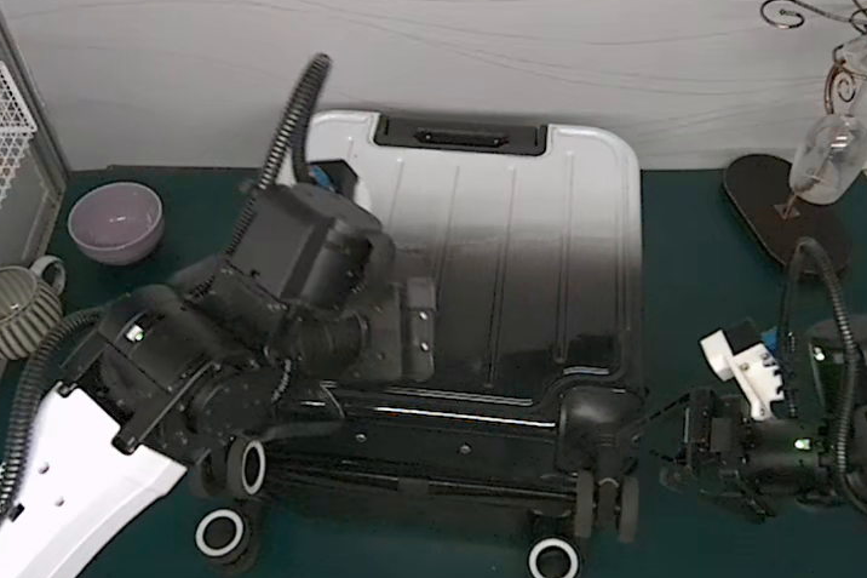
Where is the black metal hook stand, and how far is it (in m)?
(797, 233), 1.168 m
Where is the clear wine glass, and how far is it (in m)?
(832, 156), 1.003 m
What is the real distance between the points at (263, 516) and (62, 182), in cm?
61.4
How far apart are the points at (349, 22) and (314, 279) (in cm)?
69.0
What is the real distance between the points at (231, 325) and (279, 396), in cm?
5.0
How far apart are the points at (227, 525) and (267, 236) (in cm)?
49.8
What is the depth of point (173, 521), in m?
0.45
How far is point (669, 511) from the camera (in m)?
0.73
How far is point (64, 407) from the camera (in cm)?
42.7
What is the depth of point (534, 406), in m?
0.76
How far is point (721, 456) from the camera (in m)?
0.65
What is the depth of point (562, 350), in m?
0.79
